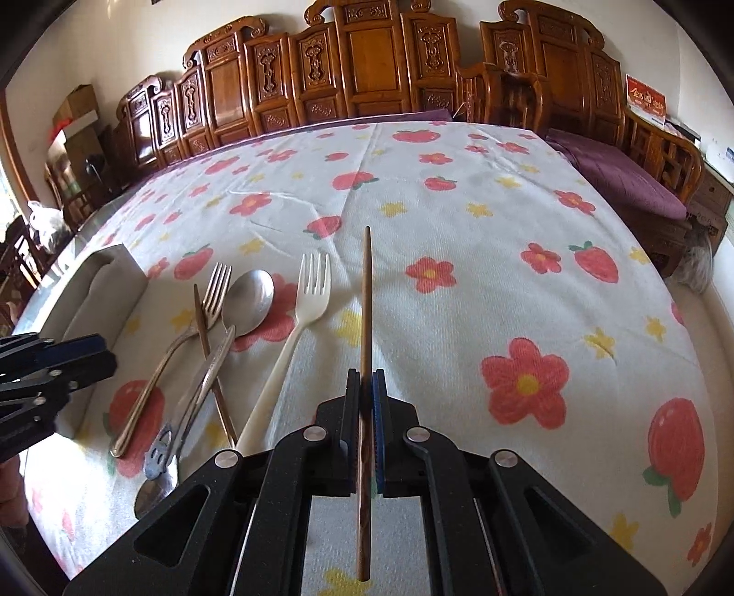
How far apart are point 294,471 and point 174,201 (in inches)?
20.21

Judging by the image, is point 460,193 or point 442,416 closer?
point 442,416

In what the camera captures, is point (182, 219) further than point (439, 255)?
Yes

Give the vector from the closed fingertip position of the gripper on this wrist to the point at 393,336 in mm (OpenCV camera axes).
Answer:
(15, -21, 35)

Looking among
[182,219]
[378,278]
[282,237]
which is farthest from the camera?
[182,219]

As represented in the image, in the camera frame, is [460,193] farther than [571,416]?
Yes

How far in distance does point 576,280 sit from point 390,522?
8.02 inches

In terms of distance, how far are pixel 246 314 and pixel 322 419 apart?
0.387 feet

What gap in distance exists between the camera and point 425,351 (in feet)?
0.51

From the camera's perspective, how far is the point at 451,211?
0.784 ft

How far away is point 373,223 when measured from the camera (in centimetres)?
24.1

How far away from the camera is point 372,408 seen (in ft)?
0.35

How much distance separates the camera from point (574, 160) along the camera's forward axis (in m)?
0.50

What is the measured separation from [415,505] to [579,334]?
0.465ft

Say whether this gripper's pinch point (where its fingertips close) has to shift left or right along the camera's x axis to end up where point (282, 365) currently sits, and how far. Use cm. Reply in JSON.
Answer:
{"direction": "left", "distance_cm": 5.0}

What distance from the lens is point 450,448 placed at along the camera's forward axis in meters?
0.07

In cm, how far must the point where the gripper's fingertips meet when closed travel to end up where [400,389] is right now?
2.3

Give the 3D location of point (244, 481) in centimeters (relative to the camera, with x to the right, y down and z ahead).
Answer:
(-3.4, 4.9, 6.4)

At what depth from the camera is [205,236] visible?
0.28 m

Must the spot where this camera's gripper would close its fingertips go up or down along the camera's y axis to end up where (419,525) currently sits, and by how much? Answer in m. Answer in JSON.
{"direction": "down", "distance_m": 0.060}

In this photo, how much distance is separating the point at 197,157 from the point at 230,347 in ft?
4.61

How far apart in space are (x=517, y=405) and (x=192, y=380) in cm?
19.9

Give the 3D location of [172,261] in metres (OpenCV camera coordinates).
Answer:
(-0.216, -0.054, 0.260)

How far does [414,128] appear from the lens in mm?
433

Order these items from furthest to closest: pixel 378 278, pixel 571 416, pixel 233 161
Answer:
pixel 233 161 → pixel 378 278 → pixel 571 416

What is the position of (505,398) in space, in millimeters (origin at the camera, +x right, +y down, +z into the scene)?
(73, 47, 130)

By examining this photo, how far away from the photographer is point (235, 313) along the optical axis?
18.5 cm
